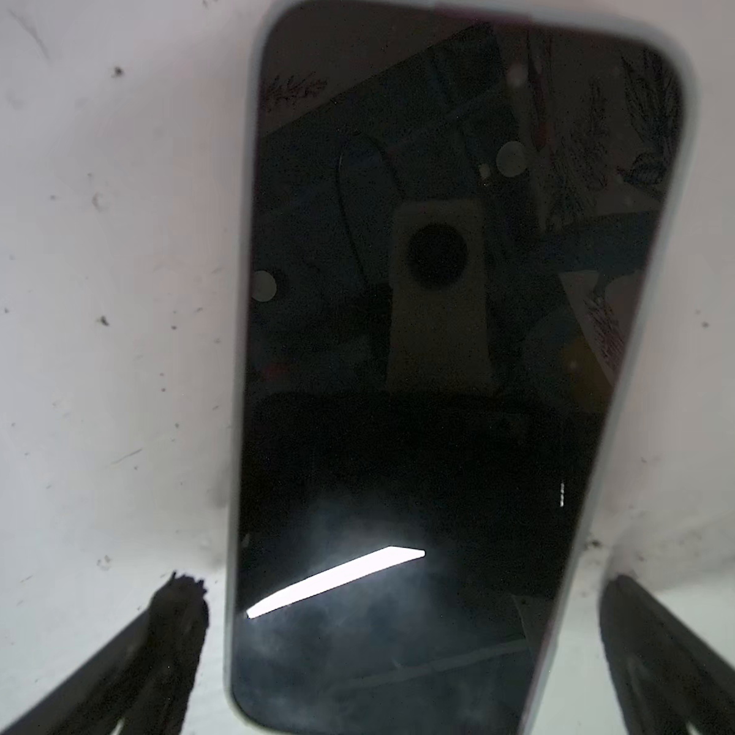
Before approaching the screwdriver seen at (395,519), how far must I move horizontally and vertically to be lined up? Can't see any screwdriver.
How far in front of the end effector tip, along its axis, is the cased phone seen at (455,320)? Approx. 0.013 metres.
